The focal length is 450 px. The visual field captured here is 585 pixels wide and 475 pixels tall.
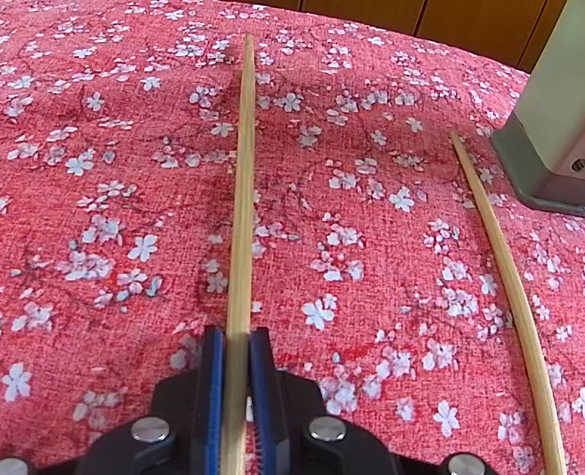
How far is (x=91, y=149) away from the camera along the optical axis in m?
0.169

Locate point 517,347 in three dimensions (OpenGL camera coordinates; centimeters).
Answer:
(8.7, -4.2, -15.5)

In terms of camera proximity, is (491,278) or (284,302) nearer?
(284,302)

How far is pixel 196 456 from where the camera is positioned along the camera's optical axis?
0.070 m

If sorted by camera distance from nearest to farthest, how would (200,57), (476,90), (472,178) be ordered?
(472,178), (200,57), (476,90)

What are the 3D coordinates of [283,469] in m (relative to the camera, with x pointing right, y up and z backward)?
(-0.001, -0.040, -0.071)

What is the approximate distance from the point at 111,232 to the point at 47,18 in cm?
18.7

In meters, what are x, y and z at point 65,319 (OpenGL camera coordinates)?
(-0.068, -0.025, -0.124)

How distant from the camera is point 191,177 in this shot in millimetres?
171

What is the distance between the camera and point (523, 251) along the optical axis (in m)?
0.188

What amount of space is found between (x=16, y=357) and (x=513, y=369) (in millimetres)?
167

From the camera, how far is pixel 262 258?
155 millimetres

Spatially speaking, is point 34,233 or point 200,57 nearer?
point 34,233

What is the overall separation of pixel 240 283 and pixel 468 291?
0.089 m

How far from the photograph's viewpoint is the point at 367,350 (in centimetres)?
14.2

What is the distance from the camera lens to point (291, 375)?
9.9 cm

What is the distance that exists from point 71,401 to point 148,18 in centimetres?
23.2

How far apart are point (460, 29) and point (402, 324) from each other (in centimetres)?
148.3

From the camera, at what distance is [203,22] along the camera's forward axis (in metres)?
0.257

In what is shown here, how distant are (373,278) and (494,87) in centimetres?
20.5

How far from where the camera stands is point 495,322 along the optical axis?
16.1cm

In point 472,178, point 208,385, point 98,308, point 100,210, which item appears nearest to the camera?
point 208,385

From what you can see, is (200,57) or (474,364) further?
(200,57)
